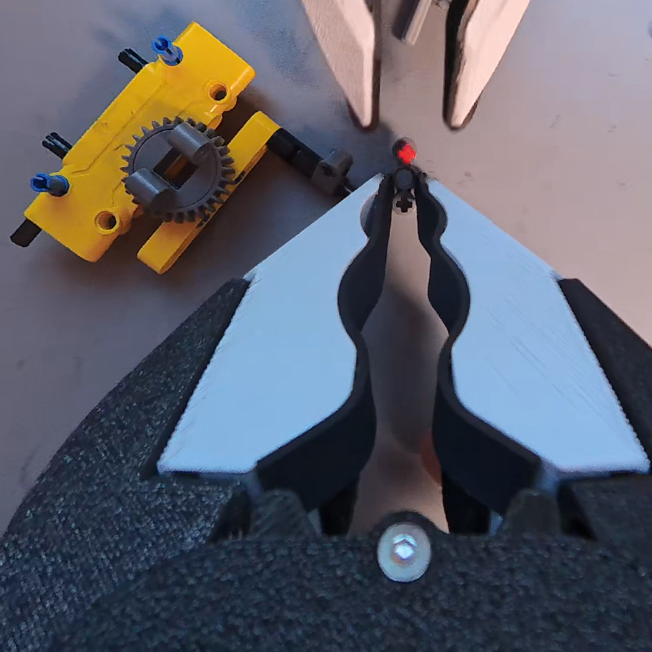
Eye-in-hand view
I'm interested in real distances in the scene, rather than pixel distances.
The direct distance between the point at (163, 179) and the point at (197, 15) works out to 63 millimeters.
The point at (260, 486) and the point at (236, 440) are 7 millimeters apart.
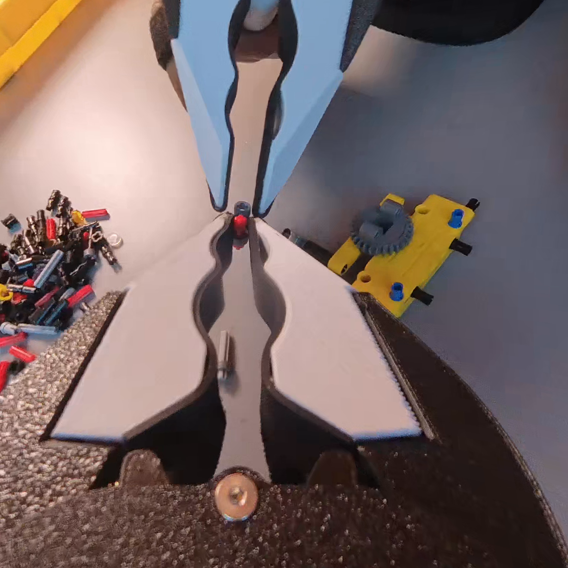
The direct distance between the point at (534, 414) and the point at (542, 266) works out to 70 millimeters.
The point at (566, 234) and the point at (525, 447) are 106 millimeters apart.
